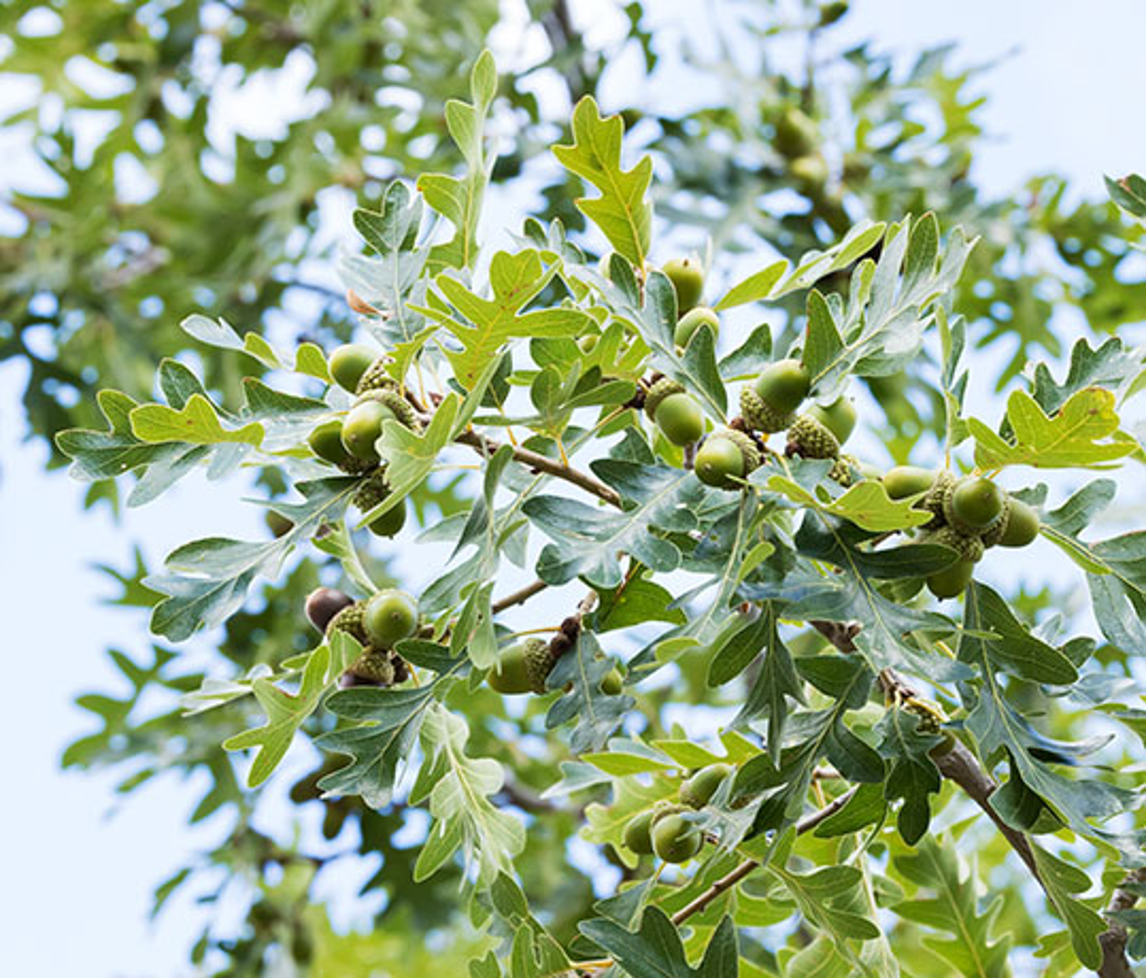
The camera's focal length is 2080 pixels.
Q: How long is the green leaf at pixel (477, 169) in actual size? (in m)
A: 0.091
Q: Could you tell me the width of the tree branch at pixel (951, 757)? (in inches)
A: 0.5
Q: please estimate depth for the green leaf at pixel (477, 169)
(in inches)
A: 34.4
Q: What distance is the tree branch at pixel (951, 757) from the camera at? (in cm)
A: 88.1
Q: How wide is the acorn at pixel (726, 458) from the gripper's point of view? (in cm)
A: 2.3
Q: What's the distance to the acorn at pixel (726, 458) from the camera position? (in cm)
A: 79.8
